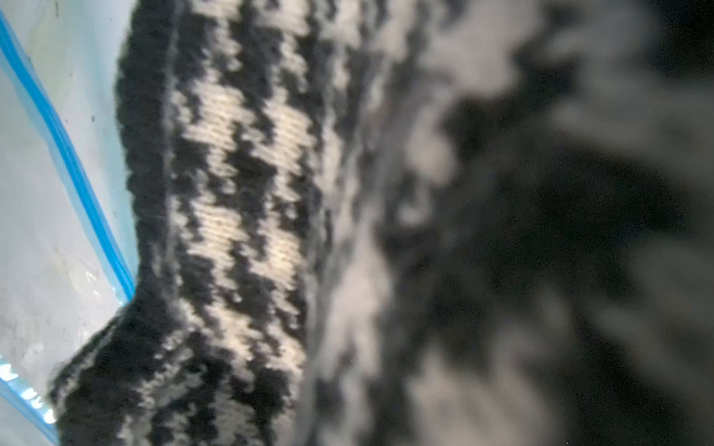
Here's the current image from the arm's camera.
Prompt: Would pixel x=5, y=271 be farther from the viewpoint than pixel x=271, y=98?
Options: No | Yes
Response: Yes

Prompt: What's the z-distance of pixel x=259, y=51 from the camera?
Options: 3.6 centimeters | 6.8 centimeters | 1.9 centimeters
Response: 6.8 centimeters

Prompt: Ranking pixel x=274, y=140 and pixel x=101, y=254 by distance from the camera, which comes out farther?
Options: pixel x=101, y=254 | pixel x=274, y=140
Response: pixel x=101, y=254

